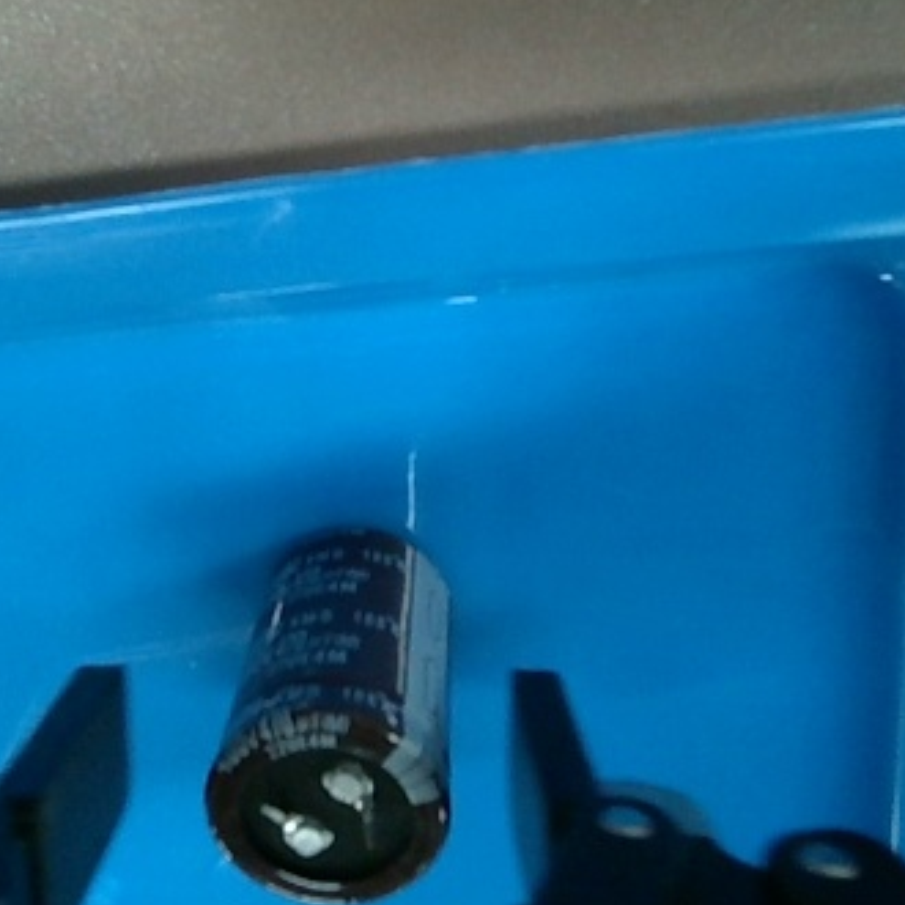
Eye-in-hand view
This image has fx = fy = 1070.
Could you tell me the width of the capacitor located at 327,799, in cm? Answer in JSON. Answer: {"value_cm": 2.7}
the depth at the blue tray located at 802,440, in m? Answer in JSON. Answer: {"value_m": 0.160}
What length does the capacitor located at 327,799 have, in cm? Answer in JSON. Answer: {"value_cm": 5.3}
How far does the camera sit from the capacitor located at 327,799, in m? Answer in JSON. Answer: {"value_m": 0.128}
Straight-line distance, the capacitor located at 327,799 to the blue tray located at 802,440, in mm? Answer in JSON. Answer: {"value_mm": 87}
